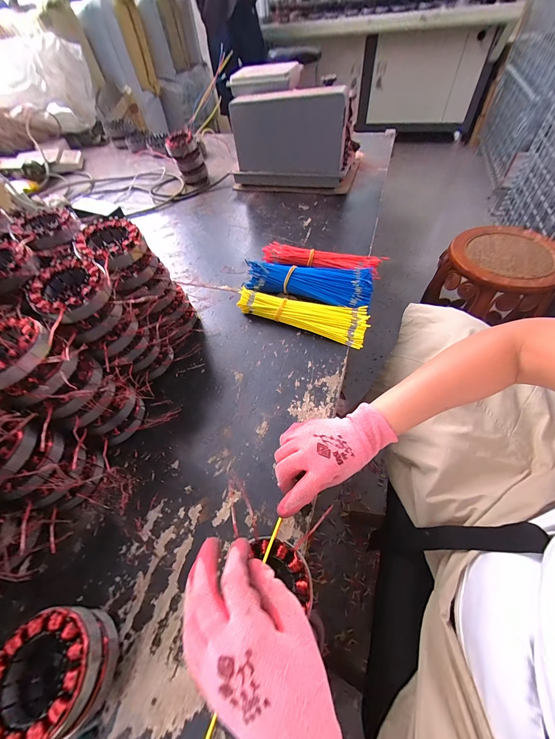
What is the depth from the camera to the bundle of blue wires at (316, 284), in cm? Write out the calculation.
Opposite edges: (246, 282), (373, 292)
Actual size parallel to the image plane ≈ 24.8 cm
Size in pixels = √((373 − 246)² + (292 − 282)²) = 127 px
Focal length ≈ 280 px
Depth = focal length × actual size ÷ size in pixels = 280 × 24.8 ÷ 127 = 54.7 cm
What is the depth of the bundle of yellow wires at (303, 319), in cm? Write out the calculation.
Opposite edges: (237, 304), (369, 327)
Actual size parallel to the image plane ≈ 24.7 cm
Size in pixels = √((369 − 237)² + (327 − 304)²) = 134 px
Depth = focal length × actual size ÷ size in pixels = 280 × 24.7 ÷ 134 = 51.6 cm
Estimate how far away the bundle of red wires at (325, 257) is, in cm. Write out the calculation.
Opposite edges: (262, 251), (378, 268)
Actual size parallel to the image plane ≈ 25.0 cm
Size in pixels = √((378 − 262)² + (268 − 251)²) = 117 px
Depth = focal length × actual size ÷ size in pixels = 280 × 25.0 ÷ 117 = 59.8 cm
